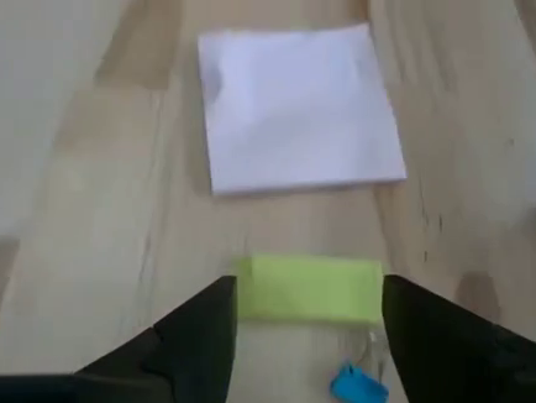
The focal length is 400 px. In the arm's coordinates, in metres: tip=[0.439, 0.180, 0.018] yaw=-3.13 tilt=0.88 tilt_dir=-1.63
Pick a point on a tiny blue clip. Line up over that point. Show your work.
Tiny blue clip: at (358, 388)
Where the gripper would land: (305, 312)
Gap right in the picture: about 0.015 m
Gap up in the picture: about -0.023 m
Picture right, in the arm's axes = (cos(yaw), sin(yaw)) = (cos(-3.13), sin(-3.13)) = (-1.000, -0.012)
Picture up, in the arm's axes = (-sin(yaw), cos(yaw)) = (0.012, -1.000)
Move = gap right * picture right + gap up * picture up = 0.015 * (-1.000, -0.012) + (-0.023) * (0.012, -1.000) = (-0.015, 0.023) m
New position = tip + move = (0.439, 0.180) + (-0.015, 0.023) = (0.424, 0.203) m
Length of the move = sqrt((-0.015)^2 + 0.023^2) = 0.027 m
Lined up to begin with (within 0.02 m)? 0.027 >= 0.02, so no
